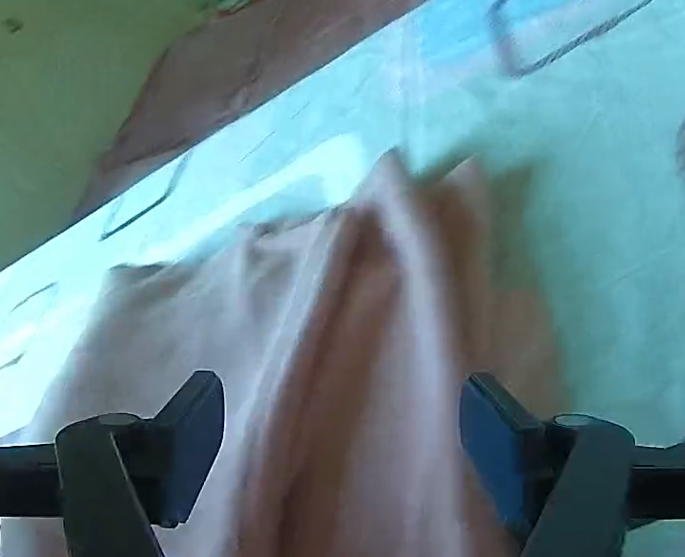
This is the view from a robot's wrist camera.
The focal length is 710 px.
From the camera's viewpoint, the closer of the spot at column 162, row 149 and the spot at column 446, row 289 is the spot at column 446, row 289.
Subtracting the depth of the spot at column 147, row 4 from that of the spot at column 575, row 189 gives -1910 mm.
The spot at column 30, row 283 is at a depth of 725 mm.
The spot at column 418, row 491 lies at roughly 244 mm from the camera.
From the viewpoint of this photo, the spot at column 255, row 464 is 295 mm away.
